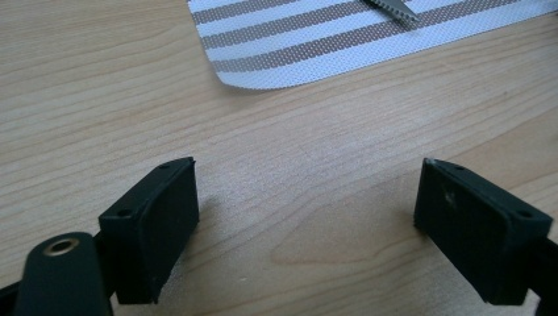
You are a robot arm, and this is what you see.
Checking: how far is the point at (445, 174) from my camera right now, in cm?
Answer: In camera coordinates, the point at (445, 174) has a depth of 7.7 cm.
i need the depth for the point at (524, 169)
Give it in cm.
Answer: The point at (524, 169) sits 11.3 cm from the camera.
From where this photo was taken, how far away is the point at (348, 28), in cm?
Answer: The camera sees the point at (348, 28) at a depth of 15.2 cm.
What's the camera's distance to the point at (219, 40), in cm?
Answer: Relative to the camera, the point at (219, 40) sits at a depth of 14.7 cm.
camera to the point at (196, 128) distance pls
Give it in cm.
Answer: The distance between the lens and the point at (196, 128) is 12.2 cm.
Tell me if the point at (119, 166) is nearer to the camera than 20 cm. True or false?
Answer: true
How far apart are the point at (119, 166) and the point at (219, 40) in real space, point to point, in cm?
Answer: The straight-line distance between the point at (119, 166) and the point at (219, 40) is 8.0 cm.
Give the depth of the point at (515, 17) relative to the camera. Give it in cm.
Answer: In camera coordinates, the point at (515, 17) has a depth of 15.6 cm.
